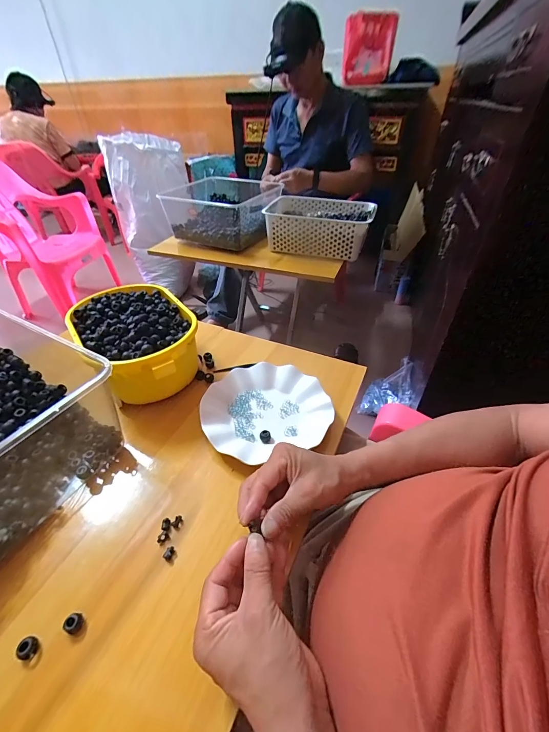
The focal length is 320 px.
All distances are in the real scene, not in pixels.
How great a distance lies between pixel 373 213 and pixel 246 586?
0.929m

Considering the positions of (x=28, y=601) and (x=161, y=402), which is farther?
(x=161, y=402)

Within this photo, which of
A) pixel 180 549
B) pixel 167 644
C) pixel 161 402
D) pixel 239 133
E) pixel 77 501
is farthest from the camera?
pixel 239 133

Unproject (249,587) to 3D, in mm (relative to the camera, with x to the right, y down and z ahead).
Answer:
(-20, 177, 252)

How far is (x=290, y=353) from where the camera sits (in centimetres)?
60.6

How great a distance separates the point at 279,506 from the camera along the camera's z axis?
1.007 ft

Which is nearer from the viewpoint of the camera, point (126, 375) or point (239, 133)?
point (126, 375)

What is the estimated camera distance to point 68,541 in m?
0.353

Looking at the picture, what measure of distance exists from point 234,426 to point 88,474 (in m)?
0.189

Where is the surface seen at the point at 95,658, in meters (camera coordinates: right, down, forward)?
(-0.157, 0.255, 0.277)

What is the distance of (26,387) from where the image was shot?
17.86 inches

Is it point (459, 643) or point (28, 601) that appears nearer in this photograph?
point (459, 643)

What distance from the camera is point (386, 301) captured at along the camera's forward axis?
1750mm

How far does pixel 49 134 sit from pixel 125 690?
281.6cm

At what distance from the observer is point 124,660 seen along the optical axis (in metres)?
0.276

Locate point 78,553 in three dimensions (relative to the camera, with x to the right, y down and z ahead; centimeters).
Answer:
(-21.3, 20.4, 34.4)

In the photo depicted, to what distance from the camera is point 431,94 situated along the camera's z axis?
5.157 ft

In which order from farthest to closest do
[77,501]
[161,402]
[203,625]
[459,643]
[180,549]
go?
1. [161,402]
2. [77,501]
3. [180,549]
4. [203,625]
5. [459,643]

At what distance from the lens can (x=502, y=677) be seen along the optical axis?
17.5 cm

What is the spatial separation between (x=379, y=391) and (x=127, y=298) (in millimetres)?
850

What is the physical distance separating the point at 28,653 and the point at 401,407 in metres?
0.503

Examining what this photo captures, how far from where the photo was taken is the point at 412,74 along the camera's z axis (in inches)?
58.87

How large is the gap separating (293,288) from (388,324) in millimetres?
583
